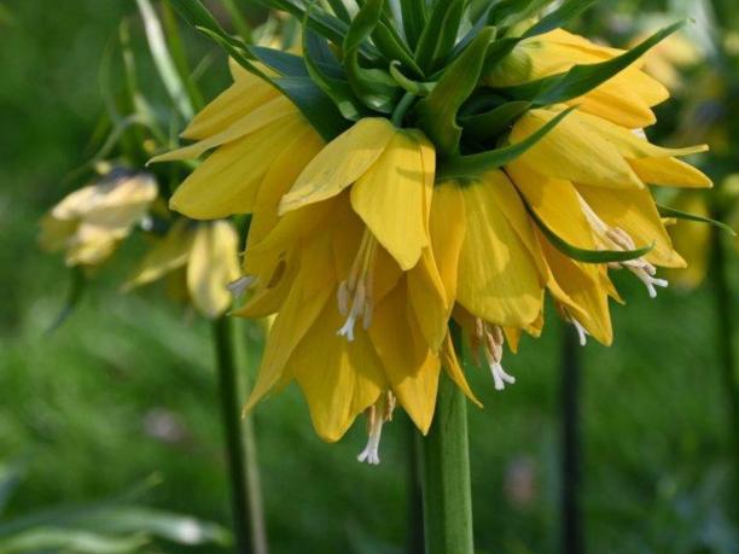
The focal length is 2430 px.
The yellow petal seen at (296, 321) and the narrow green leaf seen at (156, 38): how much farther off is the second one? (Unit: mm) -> Around 219 mm, I think.
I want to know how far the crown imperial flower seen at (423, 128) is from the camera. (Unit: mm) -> Approximately 690 mm.
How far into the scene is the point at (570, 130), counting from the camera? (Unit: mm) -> Roughly 677 mm from the viewpoint.
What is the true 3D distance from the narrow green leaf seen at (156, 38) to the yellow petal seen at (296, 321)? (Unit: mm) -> Around 246 mm, point to point.
